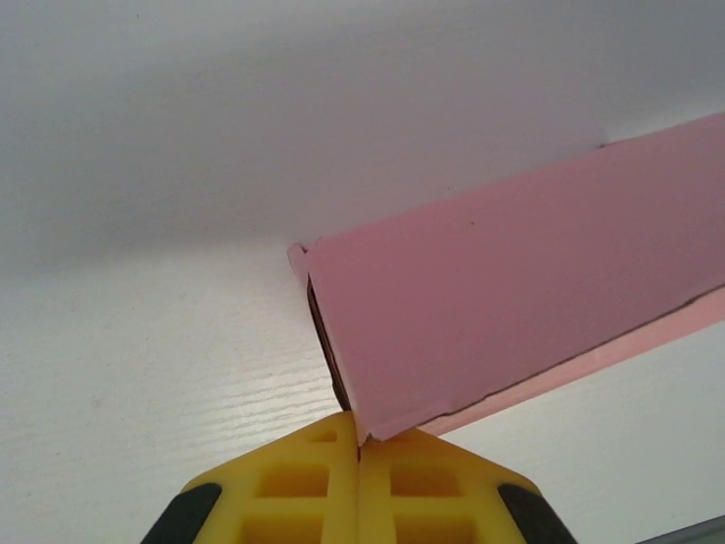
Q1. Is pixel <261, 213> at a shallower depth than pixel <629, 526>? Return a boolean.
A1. true

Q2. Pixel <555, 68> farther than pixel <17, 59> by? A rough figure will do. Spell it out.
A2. forty millimetres

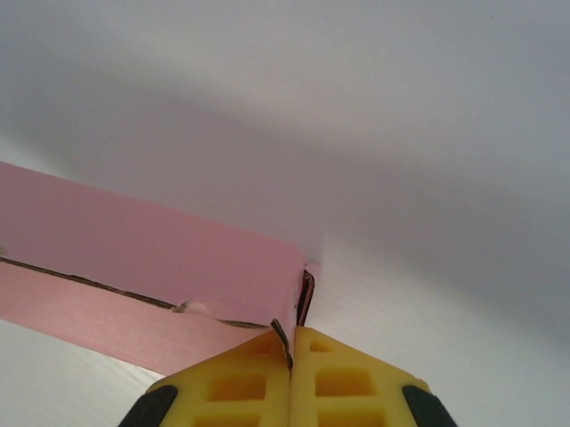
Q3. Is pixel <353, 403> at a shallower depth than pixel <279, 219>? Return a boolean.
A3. true

